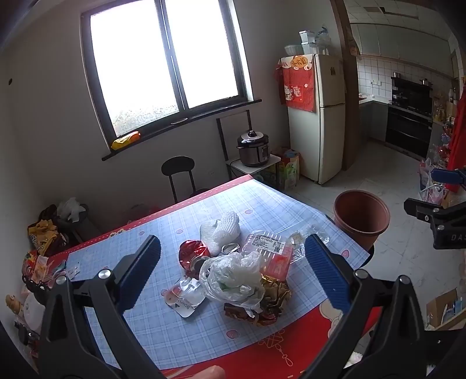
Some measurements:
- Would you say the pressure cooker is wider than 50cm? Reply YES or NO.
- NO
- Looking at the frame, which way is the plastic bag near (230, 278) from the brown bin near (361, 215), up or down?
- down
- Seen from the camera, does the red-and-brown wrapper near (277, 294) appear closer or farther than the brown bin near (361, 215)?
- closer
- What horizontal direction, left or right, takes the brown bin near (361, 215) to the pressure cooker in this picture?
- left
- In the camera view, which way is the brown bin near (361, 215) from the red-and-brown wrapper: left or right?
- right
